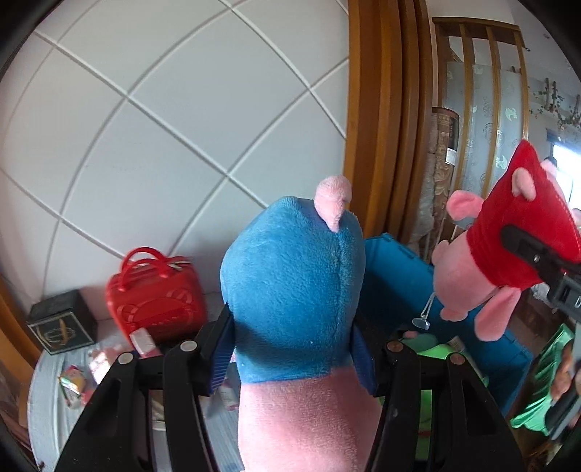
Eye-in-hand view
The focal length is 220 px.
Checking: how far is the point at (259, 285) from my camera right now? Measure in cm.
Close to 9.1 cm.

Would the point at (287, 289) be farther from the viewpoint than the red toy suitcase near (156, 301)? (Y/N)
N

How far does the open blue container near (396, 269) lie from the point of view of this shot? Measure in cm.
57.1 cm, roughly.

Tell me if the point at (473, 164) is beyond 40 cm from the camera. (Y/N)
Y

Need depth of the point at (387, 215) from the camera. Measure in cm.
93.7 cm, roughly.

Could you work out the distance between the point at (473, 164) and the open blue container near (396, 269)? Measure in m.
Looks like 1.110 m.

